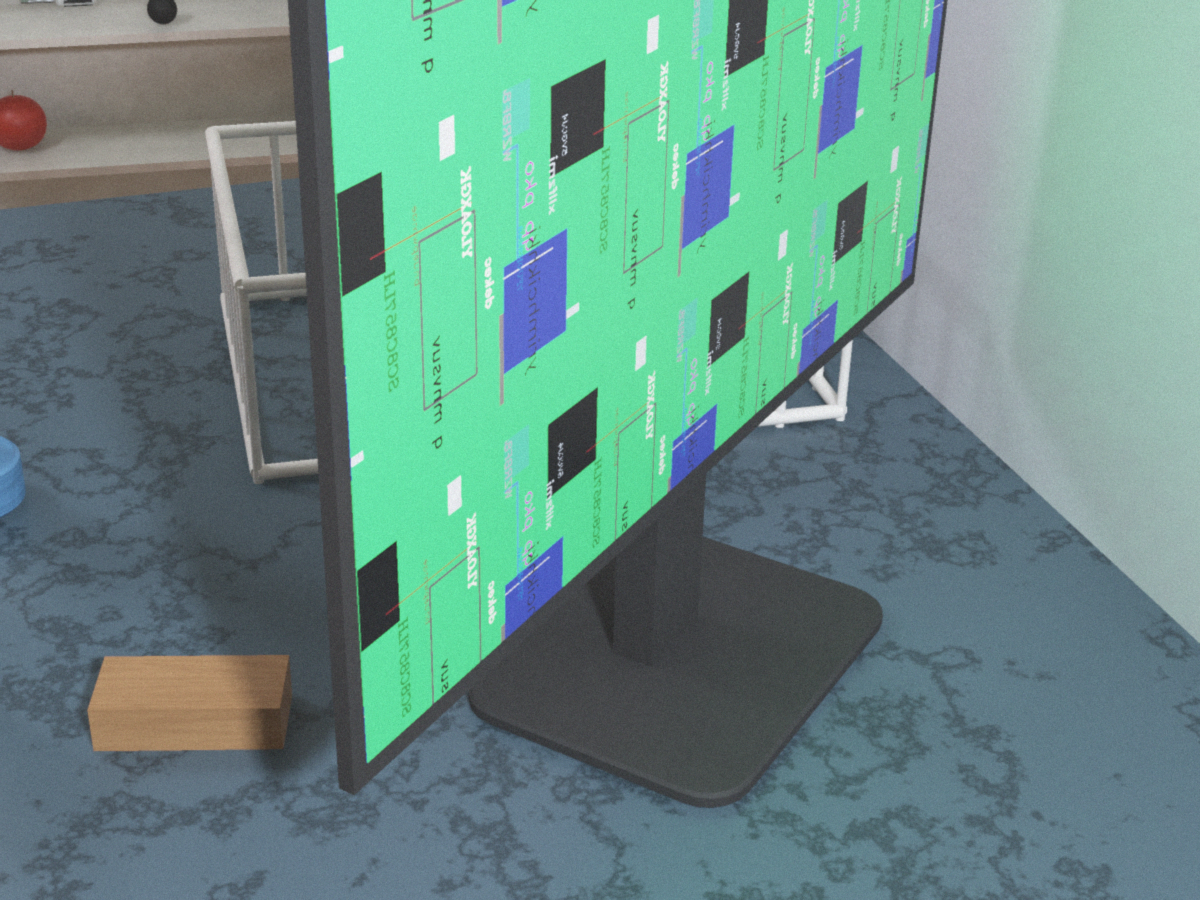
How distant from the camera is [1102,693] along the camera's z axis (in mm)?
1016

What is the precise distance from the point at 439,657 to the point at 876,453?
0.544m

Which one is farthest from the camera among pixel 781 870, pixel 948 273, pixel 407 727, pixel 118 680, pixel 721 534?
pixel 948 273

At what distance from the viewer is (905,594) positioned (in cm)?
109.7

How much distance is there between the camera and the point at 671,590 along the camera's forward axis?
1.006 metres

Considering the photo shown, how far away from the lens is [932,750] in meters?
0.969

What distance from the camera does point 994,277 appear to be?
47.82 inches

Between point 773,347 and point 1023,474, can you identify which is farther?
point 1023,474

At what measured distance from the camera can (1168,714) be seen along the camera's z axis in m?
1.000

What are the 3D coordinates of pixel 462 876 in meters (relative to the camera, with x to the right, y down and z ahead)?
(-0.067, 0.208, 0.878)

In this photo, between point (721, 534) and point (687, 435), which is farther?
point (721, 534)

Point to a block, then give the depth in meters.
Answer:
[191,703], 0.946 meters

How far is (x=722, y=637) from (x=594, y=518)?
197 mm

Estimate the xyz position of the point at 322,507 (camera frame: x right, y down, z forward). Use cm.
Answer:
(-10.5, 2.2, 68.0)

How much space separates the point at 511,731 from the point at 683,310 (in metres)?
0.250

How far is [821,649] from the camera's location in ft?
3.376

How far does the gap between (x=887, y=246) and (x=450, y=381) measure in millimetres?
486

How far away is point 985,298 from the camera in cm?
123.0
